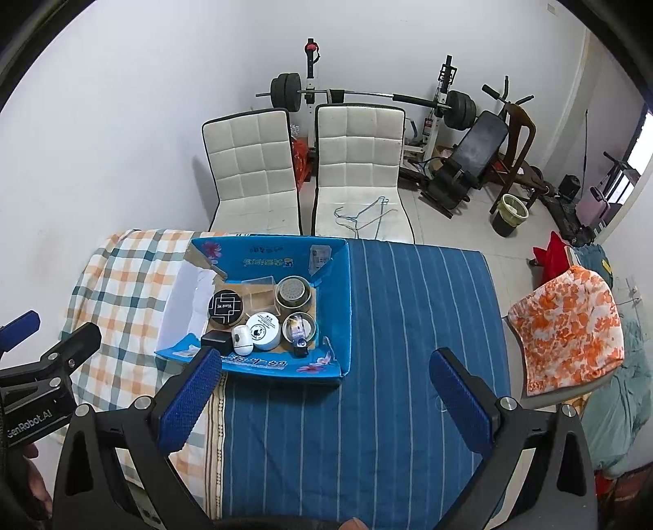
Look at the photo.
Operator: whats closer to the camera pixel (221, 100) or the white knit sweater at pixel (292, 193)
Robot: This image doesn't seem to have a white knit sweater in it.
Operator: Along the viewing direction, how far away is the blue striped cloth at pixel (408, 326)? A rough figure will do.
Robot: 20 inches.
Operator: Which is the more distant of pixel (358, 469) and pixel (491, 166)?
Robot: Farther: pixel (491, 166)
